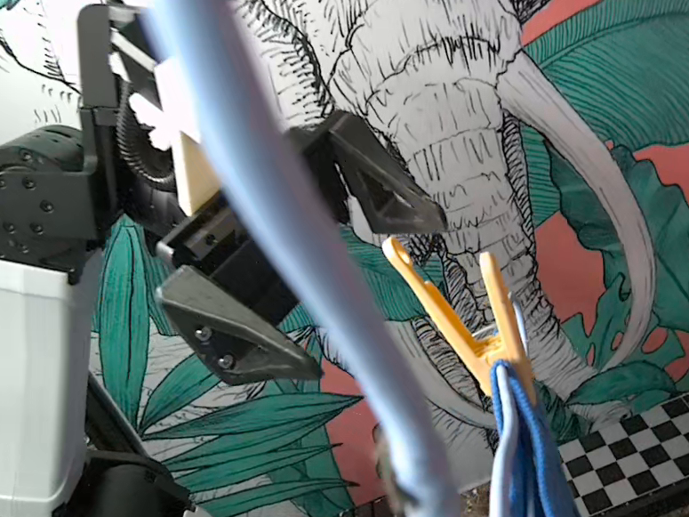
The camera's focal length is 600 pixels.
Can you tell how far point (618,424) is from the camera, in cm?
About 76.3 cm.
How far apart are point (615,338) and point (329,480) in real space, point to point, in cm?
My estimate is 46.3 cm.
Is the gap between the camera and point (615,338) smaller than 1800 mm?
yes
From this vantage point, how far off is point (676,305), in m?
I'd estimate 0.791 m.
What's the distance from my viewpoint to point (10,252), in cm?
37.7 cm from the camera.
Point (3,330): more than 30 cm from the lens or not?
yes
